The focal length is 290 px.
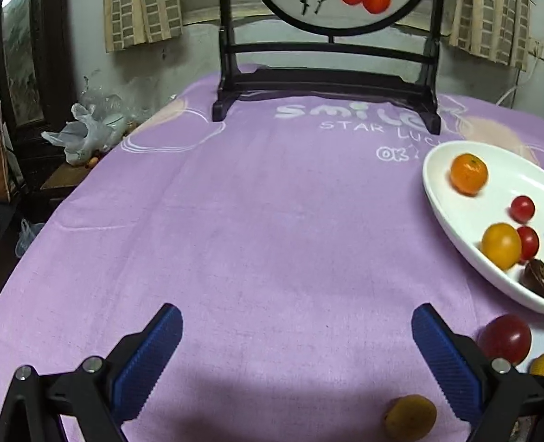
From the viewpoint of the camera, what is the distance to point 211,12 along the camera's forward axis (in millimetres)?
863

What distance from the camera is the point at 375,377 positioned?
0.140 meters

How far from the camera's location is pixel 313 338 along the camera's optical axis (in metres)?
0.162

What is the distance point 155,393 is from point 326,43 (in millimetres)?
478

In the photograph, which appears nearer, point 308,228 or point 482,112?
point 308,228

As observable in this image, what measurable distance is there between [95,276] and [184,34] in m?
1.091

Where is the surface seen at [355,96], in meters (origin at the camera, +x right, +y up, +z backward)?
(0.146, 0.225, -0.461)

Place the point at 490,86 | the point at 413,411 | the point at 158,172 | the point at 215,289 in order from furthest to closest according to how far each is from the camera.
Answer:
the point at 490,86 → the point at 158,172 → the point at 215,289 → the point at 413,411

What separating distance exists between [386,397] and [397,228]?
14.3 cm

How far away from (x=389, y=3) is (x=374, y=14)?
30mm

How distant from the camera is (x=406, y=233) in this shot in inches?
8.78

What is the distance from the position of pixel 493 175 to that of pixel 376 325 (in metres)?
0.263

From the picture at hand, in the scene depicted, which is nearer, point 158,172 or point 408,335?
point 408,335

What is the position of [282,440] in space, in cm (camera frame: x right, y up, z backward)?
(0.3, -11.5, -11.8)

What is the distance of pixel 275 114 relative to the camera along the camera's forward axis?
1.334ft

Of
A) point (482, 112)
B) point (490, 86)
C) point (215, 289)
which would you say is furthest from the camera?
point (490, 86)

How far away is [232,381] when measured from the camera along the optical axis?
0.474ft

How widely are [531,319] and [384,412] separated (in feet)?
0.477

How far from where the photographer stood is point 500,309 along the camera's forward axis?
157 mm

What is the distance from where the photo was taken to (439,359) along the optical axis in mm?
78

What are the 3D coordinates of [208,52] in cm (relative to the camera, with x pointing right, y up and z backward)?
(-26.6, 66.6, -97.1)

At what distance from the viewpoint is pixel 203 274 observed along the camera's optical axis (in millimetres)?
200

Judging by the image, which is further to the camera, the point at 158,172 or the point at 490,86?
the point at 490,86
